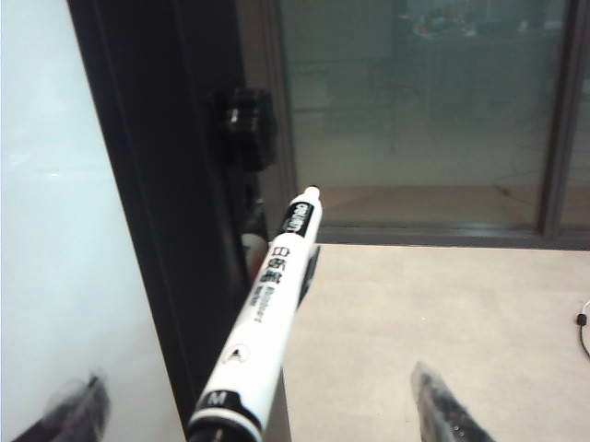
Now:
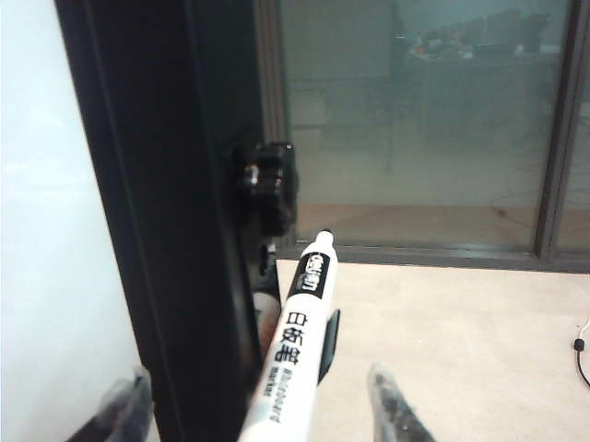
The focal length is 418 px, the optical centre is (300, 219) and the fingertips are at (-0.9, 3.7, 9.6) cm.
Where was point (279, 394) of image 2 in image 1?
[262, 304]
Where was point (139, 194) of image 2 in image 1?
[136, 134]
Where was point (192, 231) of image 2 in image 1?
[182, 166]
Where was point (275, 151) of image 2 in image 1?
[251, 93]
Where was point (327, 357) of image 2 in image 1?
[307, 281]
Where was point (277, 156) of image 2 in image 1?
[252, 97]
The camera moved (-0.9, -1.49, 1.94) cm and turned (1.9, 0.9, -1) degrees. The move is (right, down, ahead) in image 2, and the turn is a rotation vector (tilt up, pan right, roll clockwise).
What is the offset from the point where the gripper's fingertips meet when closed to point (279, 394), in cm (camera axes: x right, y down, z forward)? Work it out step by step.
Same point in image 1: (262, 304)
Lens distortion: small
Without the rotation = (262, 304) rotated by (-1.9, -0.9, 1) degrees = (253, 318)
Shift in y = 318 − 394 = -76 px
Pixels from centre = 318 − 219 = 99 px
Depth = (focal length × move down − pixels from centre × move ahead) / shift = (418 × (-1.49) − 99 × 1.94) / (-76) = (-622.82 − 192.06) / (-76) = -814.88 / (-76) = 10.7 cm
Right of the camera = (x − centre x) × depth / focal length = (279 − 300) × 10.7 / 418 = -0.5 cm
Down from the camera = (y − centre y) × depth / focal length = (394 − 219) × 10.7 / 418 = 4.5 cm
Offset = (right, down, depth) − fingertips = (-0.5, 4.5, 10.7) − (-0.9, 3.7, 9.6) = (0.4, 0.8, 1.1) cm
Between the fingers? maybe
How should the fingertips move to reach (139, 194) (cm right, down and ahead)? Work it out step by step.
Same point in image 1: (136, 134)
Lens distortion: small
Without the rotation = (136, 134) rotated by (-1.9, -0.9, 1) degrees = (131, 145)
Shift in y = 145 − 194 = -49 px
Pixels from centre = 145 − 219 = -74 px
Depth = (focal length × move down − pixels from centre × move ahead) / shift = (418 × (-1.49) − (-74) × 1.94) / (-49) = (-622.82 − (-143.56)) / (-49) = -479.26 / (-49) = 9.8 cm
Right of the camera = (x − centre x) × depth / focal length = (139 − 300) × 9.8 / 418 = -3.8 cm
Down from the camera = (y − centre y) × depth / focal length = (194 − 219) × 9.8 / 418 = -0.6 cm
Offset = (right, down, depth) − fingertips = (-3.8, -0.6, 9.8) − (-0.9, 3.7, 9.6) = (-2.9, -4.3, 0.2) cm
Between the fingers? no
